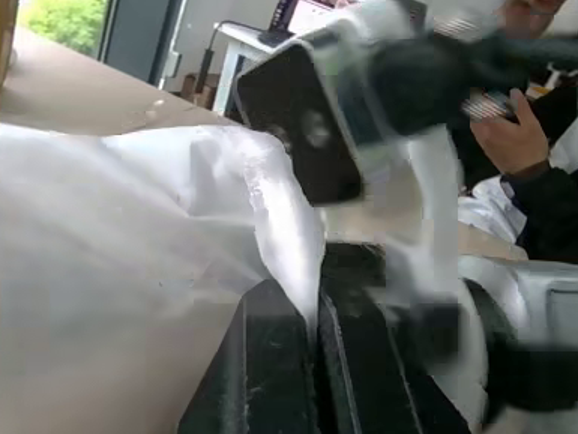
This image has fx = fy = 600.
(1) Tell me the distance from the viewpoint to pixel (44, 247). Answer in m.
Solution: 0.088 m
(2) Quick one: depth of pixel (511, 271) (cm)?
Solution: 18.4 cm
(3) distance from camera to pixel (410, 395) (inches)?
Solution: 2.6 in
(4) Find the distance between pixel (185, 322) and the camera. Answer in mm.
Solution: 99 mm
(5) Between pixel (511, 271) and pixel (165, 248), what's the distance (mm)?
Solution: 122 mm
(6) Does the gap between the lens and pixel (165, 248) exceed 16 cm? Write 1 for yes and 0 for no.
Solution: 0
